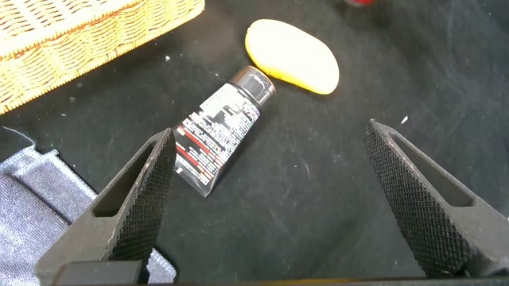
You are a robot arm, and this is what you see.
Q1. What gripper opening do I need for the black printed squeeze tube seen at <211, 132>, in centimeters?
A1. around 5.3 centimeters

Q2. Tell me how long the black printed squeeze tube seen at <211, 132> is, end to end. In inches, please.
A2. around 5.1 inches

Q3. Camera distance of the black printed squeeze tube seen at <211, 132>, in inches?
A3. around 9.8 inches

